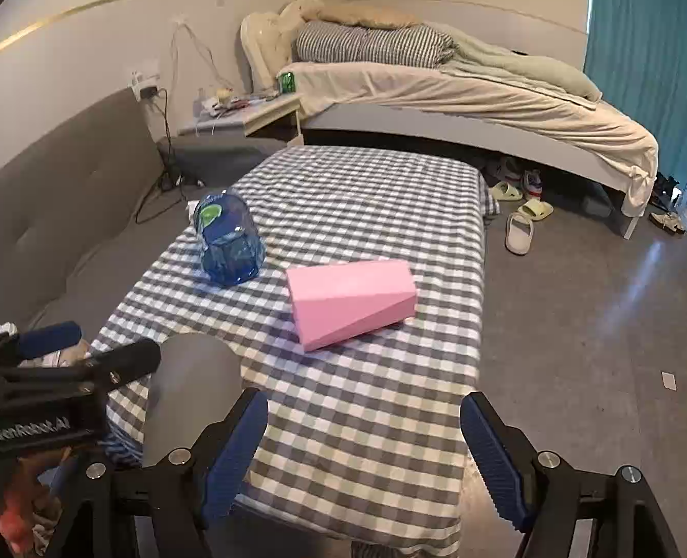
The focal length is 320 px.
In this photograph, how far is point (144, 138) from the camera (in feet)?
2.968

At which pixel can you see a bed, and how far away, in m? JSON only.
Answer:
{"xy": [468, 97], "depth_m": 1.186}

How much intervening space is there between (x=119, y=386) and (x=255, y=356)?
153mm

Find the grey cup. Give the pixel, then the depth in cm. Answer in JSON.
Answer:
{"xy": [188, 390], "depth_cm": 17.4}

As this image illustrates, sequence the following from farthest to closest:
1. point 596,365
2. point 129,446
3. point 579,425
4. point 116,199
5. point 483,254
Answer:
point 116,199, point 596,365, point 579,425, point 483,254, point 129,446

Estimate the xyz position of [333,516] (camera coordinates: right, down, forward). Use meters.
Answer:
(-0.009, 0.152, 0.163)

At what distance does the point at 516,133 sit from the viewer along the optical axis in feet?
3.863

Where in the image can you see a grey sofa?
(58, 221)

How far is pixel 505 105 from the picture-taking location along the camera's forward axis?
1.125 metres

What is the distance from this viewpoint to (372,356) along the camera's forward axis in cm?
25.3

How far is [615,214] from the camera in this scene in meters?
1.255

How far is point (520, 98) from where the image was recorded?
107.4 cm

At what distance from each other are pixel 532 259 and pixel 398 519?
1.193 m

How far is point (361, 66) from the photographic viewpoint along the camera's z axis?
4.287 feet

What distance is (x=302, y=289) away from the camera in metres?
0.229

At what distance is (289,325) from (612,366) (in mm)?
1025

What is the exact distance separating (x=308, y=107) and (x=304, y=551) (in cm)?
174.4

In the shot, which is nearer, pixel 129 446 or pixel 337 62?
pixel 129 446

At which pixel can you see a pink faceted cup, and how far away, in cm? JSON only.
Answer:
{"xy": [352, 300], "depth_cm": 23.3}

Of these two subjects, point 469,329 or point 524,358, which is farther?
point 524,358

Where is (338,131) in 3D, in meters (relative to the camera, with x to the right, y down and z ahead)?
(-0.040, -0.844, 1.673)

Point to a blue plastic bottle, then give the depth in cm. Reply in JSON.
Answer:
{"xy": [227, 239], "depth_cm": 29.2}
